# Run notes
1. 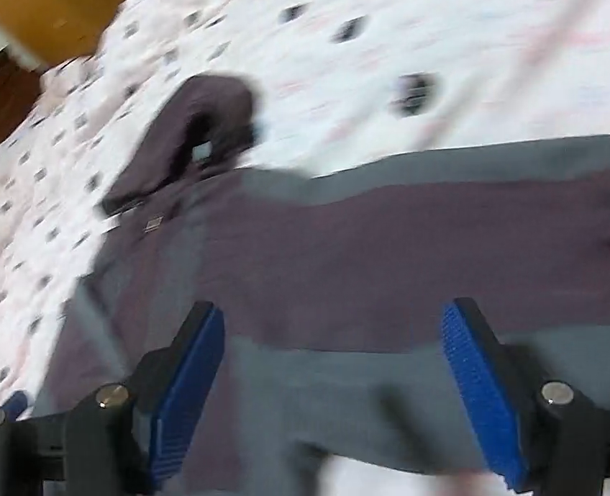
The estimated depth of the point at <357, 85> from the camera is 32.3 cm.
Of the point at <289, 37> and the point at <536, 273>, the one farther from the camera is the point at <289, 37>.
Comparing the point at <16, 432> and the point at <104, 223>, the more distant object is the point at <104, 223>.
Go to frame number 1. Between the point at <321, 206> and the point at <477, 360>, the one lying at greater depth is the point at <321, 206>.
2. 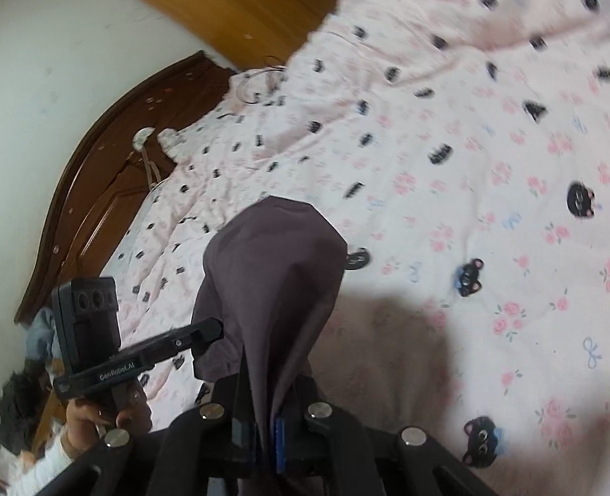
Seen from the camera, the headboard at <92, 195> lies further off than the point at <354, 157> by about 70.9 cm.
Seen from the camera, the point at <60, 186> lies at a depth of 107.4 cm.
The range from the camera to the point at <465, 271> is 22.1 cm.
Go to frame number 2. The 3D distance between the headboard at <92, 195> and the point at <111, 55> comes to 79.5 cm.
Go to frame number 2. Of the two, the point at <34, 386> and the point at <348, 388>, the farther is the point at <34, 386>.
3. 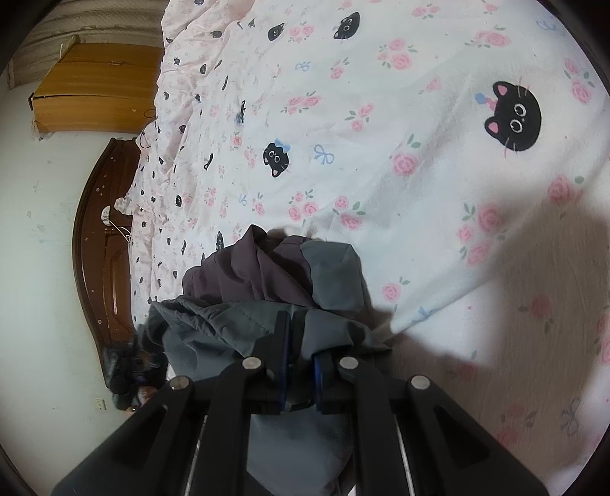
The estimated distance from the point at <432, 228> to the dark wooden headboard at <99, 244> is 167.4 cm.
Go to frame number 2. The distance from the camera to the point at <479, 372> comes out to 16.9 cm.
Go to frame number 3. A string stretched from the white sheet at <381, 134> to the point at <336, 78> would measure 6.6 cm.
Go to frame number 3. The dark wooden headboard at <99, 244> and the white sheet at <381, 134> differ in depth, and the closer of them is the white sheet.
